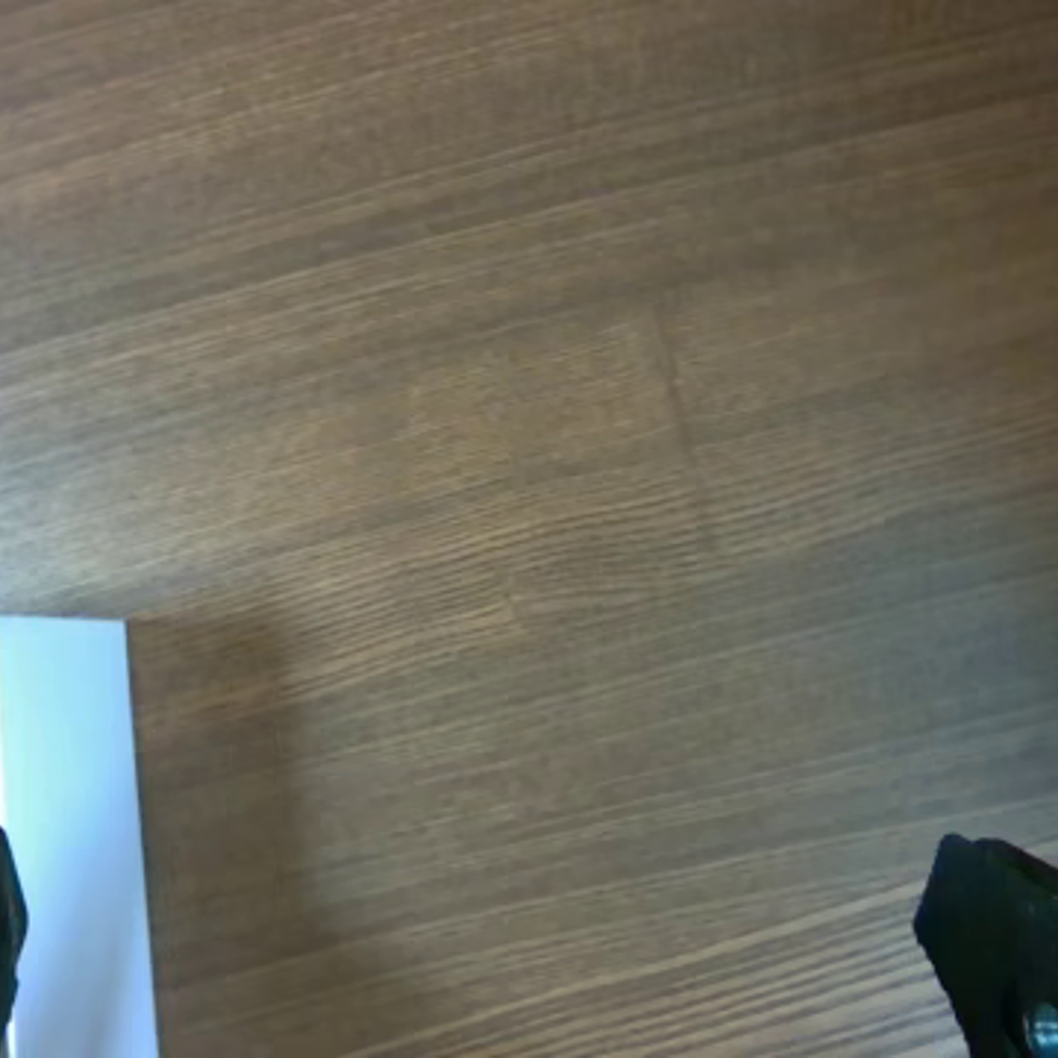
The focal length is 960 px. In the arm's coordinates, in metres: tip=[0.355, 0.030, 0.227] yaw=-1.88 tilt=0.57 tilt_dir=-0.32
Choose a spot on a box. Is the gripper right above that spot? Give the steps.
Box: at (27, 662)
Spot straight below the gripper: (494, 720)
Error right in the picture ~ -0.130 m
Error up in the picture ~ 0.018 m
Picture right, in the arm's axes = (cos(yaw), sin(yaw)) = (cos(-1.88), sin(-1.88)) = (-0.304, -0.953)
Picture up, in the arm's axes = (-sin(yaw), cos(yaw)) = (0.953, -0.304)
Move = error right * picture right + error up * picture up = -0.130 * (-0.304, -0.953) + 0.018 * (0.953, -0.304) = (0.057, 0.118) m
Target = tip + move = (0.355, 0.030) + (0.057, 0.118) = (0.412, 0.148) m
Distance to move = sqrt(0.057**2 + 0.118**2) = 0.131 m
Lined up (within 0.02 m)? 0.131 >= 0.02, so no
